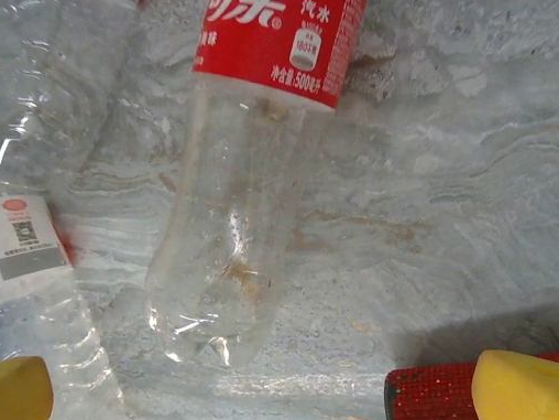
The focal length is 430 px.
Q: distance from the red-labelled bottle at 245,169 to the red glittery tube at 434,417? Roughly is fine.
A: Approximately 0.14 m.
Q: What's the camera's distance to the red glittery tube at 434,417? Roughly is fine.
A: Approximately 0.16 m.
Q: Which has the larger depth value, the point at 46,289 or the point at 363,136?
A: The point at 46,289.
